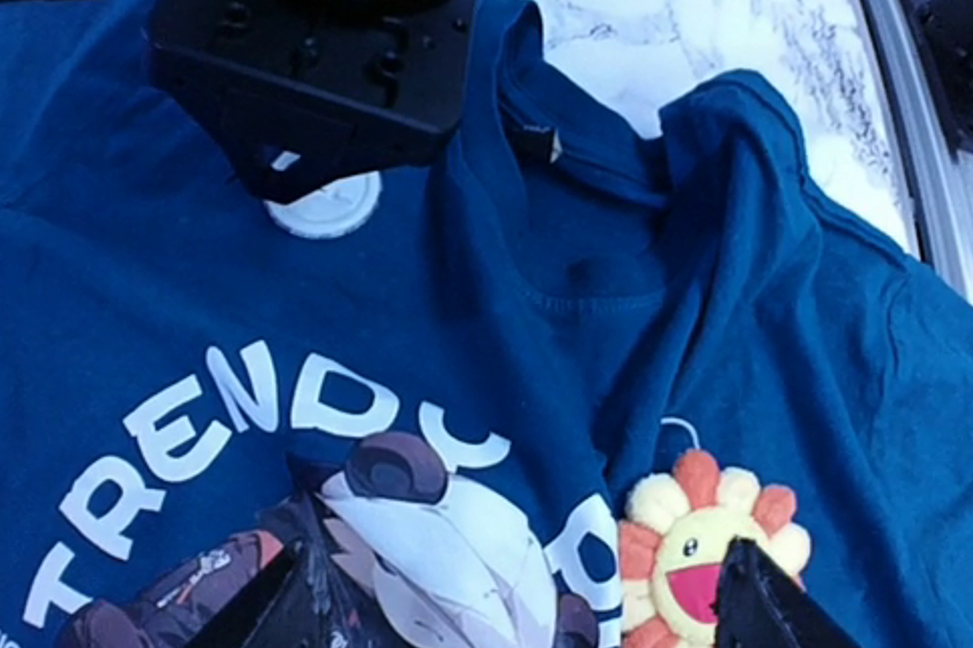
Operator: Is the royal blue panda T-shirt at x=144, y=381 located at the right of the gripper, in this picture?
A: Yes B: No
Robot: B
Operator: How much does the wrist need to advance for the fingertips to be even with the royal blue panda T-shirt at x=144, y=381?
A: 4.3cm B: 6.1cm C: 8.7cm D: 3.1cm
Robot: C
